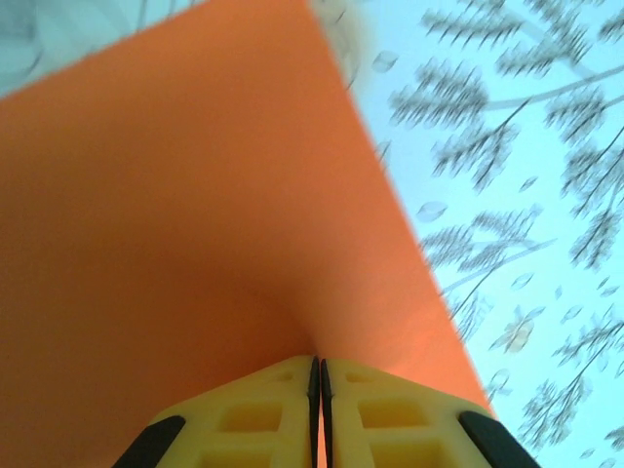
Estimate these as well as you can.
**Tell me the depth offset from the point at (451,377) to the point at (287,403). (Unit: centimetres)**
-3.8

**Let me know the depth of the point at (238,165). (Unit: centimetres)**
8.1

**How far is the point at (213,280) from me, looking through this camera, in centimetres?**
8.4

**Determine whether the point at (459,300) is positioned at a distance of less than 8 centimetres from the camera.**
no

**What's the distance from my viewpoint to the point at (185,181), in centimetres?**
7.9

